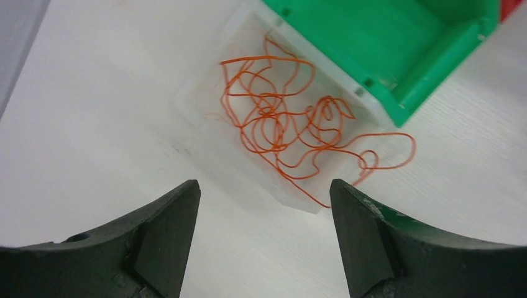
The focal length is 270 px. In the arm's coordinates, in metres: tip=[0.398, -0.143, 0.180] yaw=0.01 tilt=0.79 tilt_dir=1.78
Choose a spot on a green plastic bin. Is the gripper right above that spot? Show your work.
Green plastic bin: at (398, 43)
Going straight down, the gripper lands at: (293, 151)
Error right in the image ≈ 0.108 m
Error up in the image ≈ 0.114 m
Image right, in the arm's axes = (cos(yaw), sin(yaw)) = (cos(0.01), sin(0.01)) = (1.000, 0.010)
Image up, in the arm's axes = (-sin(yaw), cos(yaw)) = (-0.010, 1.000)
Move = error right × image right + error up × image up = 0.108 × (1.000, 0.010) + 0.114 × (-0.010, 1.000) = (0.107, 0.115) m
New position = tip + move = (0.398, -0.143) + (0.107, 0.115) = (0.505, -0.028) m
Length of the move = √(0.107² + 0.115²) = 0.157 m
Lined up (within 0.02 m)? 0.157 ≥ 0.02, so no
